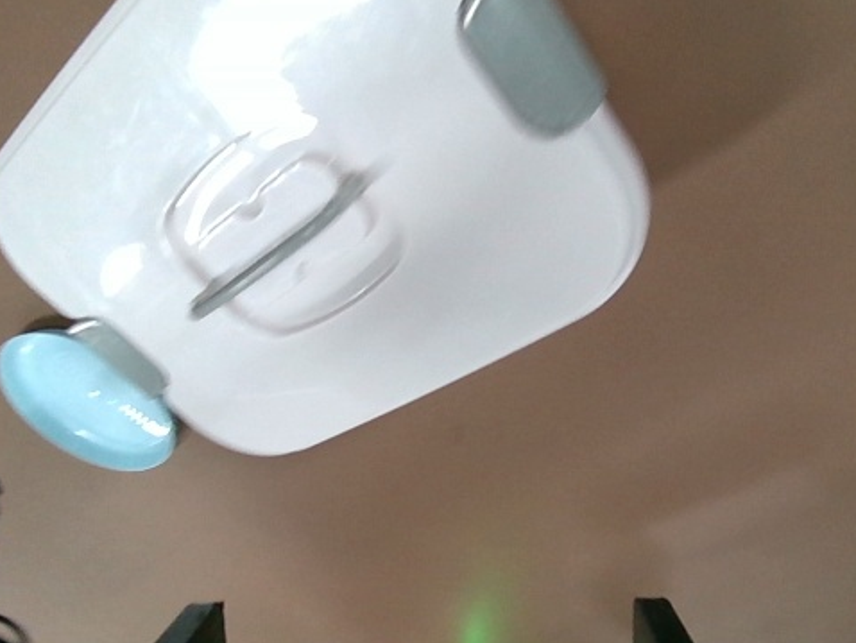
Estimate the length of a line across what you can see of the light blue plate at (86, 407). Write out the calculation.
Real size: about 18.8 cm
Opposite edges: (4, 346), (162, 463)
Size in pixels = sqrt((162 - 4)^2 + (463 - 346)^2) = 197 px
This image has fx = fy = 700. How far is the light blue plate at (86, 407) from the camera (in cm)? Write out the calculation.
Depth = focal length * real size / size in pixels = 700 * 18.8 / 197 = 66.8 cm
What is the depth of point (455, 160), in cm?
30.9
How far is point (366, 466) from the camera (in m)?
0.694
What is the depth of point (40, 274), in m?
0.398
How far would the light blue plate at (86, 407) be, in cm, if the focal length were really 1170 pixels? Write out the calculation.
Depth = focal length * real size / size in pixels = 1170 * 18.8 / 197 = 111.7 cm
